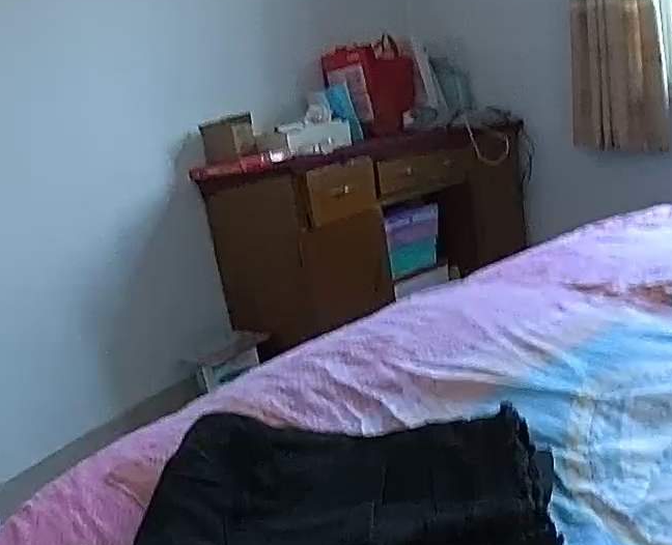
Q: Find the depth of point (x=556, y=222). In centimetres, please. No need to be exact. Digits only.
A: 262
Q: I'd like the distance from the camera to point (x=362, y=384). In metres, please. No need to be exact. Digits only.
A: 0.61
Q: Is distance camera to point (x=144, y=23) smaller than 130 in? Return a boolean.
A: true
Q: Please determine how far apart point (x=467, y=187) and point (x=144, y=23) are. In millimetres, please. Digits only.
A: 1399
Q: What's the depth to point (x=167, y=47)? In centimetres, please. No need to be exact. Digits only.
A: 221
